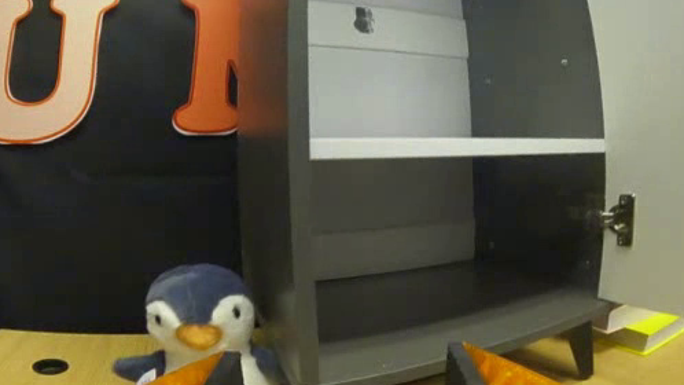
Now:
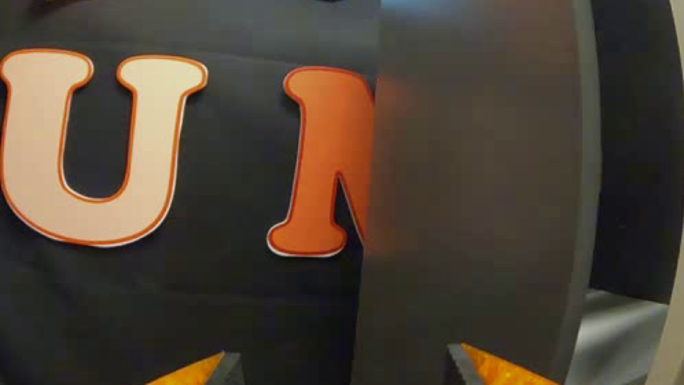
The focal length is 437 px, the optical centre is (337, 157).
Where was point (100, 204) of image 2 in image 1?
[37, 106]
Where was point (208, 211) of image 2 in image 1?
[122, 101]
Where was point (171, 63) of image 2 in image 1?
out of view
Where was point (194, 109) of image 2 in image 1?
[110, 22]
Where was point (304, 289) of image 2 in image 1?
[203, 164]
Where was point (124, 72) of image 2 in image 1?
[55, 2]
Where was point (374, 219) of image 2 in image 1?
[241, 76]
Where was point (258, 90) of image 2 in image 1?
[161, 3]
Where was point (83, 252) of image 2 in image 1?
[24, 151]
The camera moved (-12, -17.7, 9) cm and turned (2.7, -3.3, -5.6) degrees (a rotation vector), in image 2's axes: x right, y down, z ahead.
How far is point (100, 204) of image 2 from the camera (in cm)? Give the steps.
Match in image 1: (37, 106)
Lens distortion: too large to triangulate
Depth ≈ 51.7 cm
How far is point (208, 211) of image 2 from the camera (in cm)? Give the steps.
Match in image 1: (122, 101)
Lens distortion: too large to triangulate
Depth ≈ 55.4 cm
